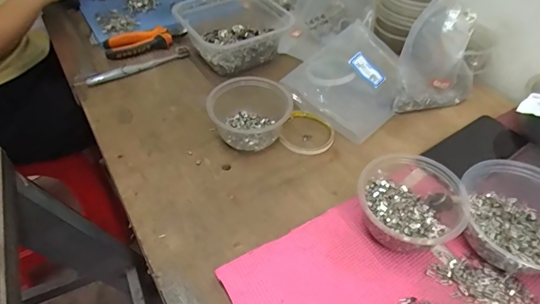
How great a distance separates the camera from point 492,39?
0.629 meters

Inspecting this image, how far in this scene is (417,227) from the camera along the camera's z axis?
1.348ft

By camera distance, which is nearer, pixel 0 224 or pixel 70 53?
pixel 0 224

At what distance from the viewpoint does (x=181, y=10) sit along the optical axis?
0.686 metres

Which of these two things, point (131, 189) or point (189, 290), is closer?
point (189, 290)

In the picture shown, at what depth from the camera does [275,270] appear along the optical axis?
0.416m

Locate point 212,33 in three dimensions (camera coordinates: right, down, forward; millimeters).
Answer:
(-105, -215, 703)

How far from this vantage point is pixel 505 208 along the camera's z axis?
46.5 centimetres

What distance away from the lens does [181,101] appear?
24.53 inches

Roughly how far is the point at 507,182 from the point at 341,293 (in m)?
0.257

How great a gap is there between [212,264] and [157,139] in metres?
0.216

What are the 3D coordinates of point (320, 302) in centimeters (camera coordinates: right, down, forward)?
(5.2, 15.3, 39.5)

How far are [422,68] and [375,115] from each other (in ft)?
0.325

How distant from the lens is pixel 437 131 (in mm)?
588

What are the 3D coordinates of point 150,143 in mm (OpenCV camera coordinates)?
(-170, -12, 553)

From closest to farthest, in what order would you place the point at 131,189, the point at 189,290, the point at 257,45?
the point at 189,290 < the point at 131,189 < the point at 257,45

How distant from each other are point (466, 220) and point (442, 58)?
0.284m

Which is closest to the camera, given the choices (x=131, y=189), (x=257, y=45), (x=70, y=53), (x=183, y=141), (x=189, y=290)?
(x=189, y=290)

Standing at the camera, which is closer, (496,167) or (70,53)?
(496,167)

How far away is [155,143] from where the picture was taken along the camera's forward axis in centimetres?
55.7

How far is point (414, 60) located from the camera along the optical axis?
0.585m

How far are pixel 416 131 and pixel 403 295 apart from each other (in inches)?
10.50

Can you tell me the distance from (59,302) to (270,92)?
96.3cm
